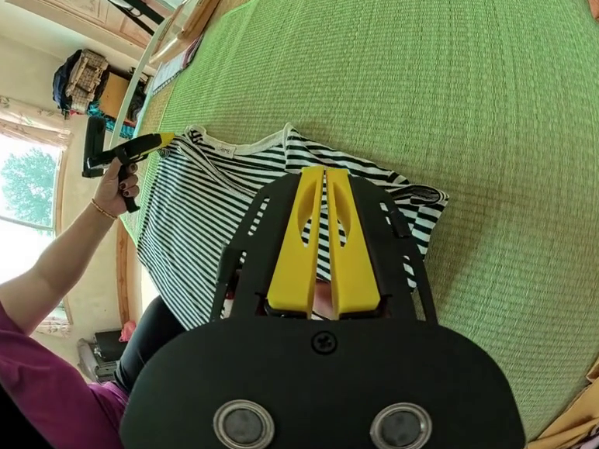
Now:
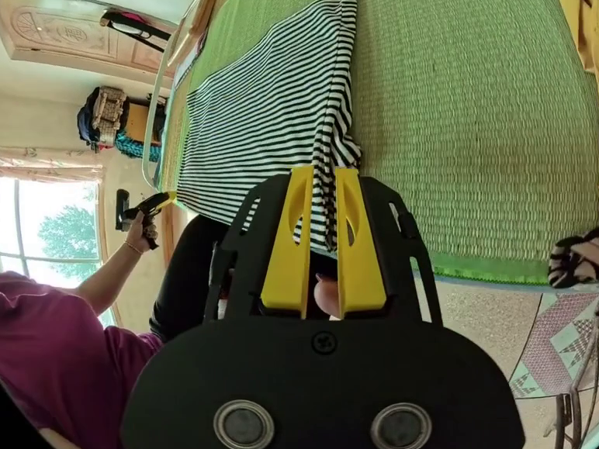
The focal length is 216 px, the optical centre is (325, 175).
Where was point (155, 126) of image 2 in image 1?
[132, 105]
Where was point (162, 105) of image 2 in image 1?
[143, 84]
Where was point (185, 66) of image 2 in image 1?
[169, 72]
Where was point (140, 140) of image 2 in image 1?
[113, 116]
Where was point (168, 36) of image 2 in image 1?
[161, 20]
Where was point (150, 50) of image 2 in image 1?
[138, 27]
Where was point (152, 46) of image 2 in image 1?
[141, 25]
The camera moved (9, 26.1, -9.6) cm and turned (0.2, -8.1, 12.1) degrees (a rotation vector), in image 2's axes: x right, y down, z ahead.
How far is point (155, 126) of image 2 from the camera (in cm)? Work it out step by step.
Same point in image 1: (132, 105)
Lens distortion: too large to triangulate
Estimated depth ~ 213.4 cm
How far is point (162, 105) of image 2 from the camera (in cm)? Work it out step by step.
Same point in image 1: (143, 84)
Lens distortion: too large to triangulate
Estimated depth ~ 209.9 cm
